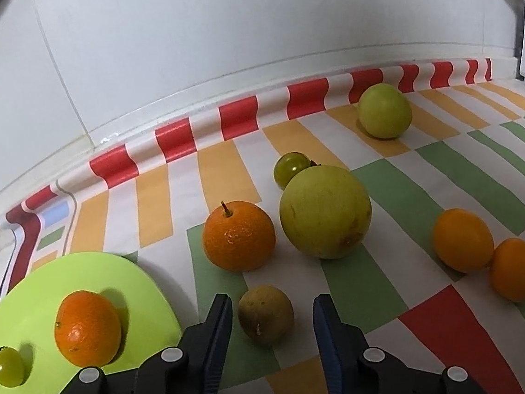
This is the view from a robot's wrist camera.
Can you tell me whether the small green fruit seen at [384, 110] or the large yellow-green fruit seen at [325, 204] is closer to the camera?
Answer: The large yellow-green fruit.
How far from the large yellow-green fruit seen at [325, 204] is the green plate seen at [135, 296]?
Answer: About 11.2 centimeters.
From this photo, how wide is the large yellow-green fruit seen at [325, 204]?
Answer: About 4.7 centimeters.
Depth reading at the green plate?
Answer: About 14.1 centimeters.
